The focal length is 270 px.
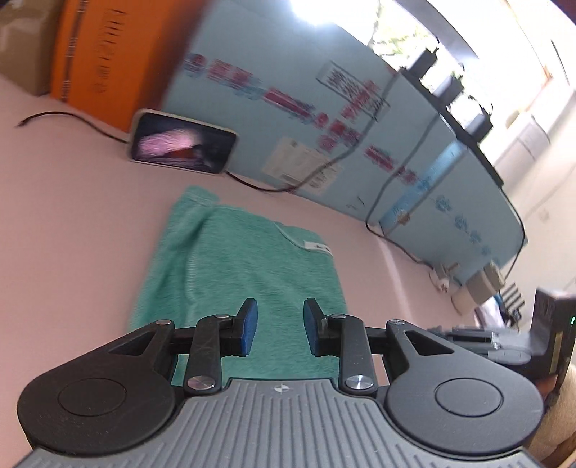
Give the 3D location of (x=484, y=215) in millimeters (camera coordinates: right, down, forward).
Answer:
(507, -59, 520)

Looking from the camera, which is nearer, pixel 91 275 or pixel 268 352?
pixel 91 275

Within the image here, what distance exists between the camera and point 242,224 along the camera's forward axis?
12.73 inches

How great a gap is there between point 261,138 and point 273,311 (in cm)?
24.9

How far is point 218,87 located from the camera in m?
0.305

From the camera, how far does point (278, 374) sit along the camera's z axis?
0.221m

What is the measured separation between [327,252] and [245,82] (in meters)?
0.265

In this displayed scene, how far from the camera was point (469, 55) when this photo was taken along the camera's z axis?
2.508 metres

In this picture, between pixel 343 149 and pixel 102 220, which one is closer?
pixel 102 220

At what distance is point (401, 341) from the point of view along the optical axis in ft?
0.244

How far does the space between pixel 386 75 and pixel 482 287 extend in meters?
0.527

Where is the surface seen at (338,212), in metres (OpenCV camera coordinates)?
(0.116, -0.053, 0.521)

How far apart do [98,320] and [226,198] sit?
9.39 inches

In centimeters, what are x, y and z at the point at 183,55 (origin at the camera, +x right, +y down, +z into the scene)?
(-12.5, -23.8, 27.1)

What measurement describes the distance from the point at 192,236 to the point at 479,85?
4527mm

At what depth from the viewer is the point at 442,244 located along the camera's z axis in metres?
0.583

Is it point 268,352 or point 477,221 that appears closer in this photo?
point 268,352

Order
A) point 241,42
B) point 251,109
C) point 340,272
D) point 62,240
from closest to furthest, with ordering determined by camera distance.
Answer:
1. point 62,240
2. point 241,42
3. point 251,109
4. point 340,272

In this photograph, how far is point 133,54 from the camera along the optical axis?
0.252m

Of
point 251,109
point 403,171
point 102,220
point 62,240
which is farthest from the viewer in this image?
point 403,171

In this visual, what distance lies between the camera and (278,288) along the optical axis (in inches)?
11.54

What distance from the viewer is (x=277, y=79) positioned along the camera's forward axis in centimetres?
31.3

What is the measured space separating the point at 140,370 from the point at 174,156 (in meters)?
0.330
